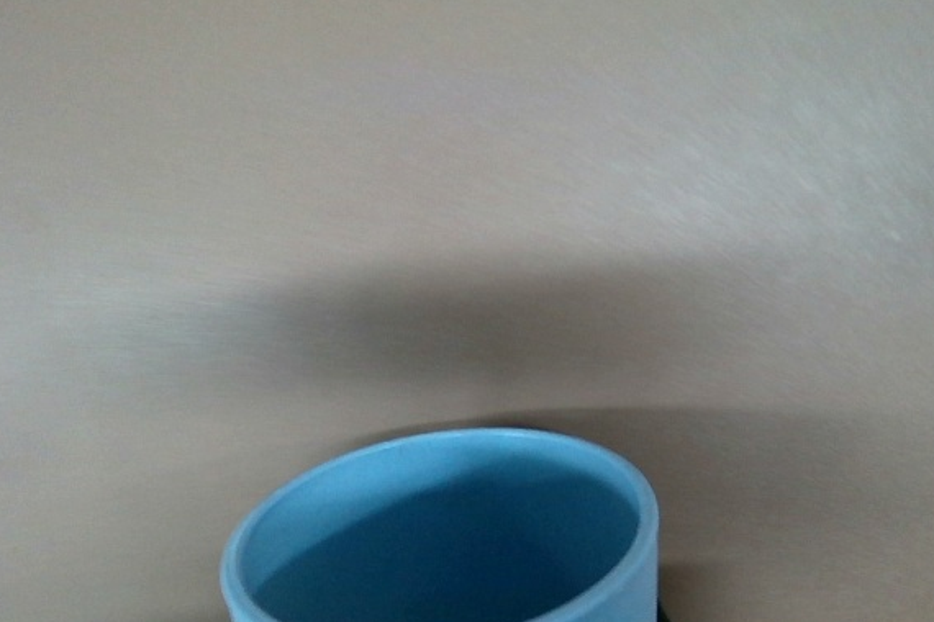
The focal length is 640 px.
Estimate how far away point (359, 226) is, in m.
0.156
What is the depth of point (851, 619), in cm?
15.9
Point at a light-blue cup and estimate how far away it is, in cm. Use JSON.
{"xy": [441, 596], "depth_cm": 15.5}
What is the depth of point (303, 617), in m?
0.133
